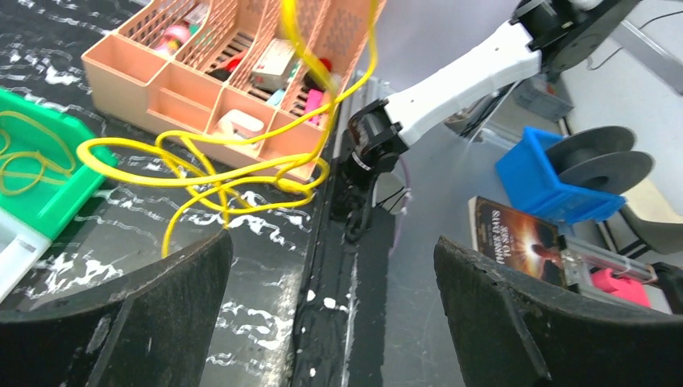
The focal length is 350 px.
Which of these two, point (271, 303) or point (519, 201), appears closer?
point (271, 303)

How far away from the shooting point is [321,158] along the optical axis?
60.4 centimetres

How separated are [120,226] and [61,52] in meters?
0.313

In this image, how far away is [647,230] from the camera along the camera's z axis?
158.5cm

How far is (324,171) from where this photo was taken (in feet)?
1.888

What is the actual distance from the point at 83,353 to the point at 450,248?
0.110 meters

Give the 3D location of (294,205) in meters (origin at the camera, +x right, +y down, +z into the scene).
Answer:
(-0.063, 0.014, 0.536)

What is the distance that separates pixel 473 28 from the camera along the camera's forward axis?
651 millimetres

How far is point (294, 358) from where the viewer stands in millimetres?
424

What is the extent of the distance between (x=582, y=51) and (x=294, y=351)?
51.0 cm

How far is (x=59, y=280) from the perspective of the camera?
374mm

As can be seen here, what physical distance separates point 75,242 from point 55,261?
0.027 meters

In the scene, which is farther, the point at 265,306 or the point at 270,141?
the point at 270,141

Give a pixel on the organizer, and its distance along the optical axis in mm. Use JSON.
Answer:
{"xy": [161, 89], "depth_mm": 479}

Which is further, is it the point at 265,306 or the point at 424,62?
the point at 424,62

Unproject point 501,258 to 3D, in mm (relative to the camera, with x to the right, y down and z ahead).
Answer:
(302, 111, 629)

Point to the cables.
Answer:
[234, 172]

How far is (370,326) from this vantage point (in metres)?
0.480

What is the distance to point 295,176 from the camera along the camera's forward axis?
20.29 inches
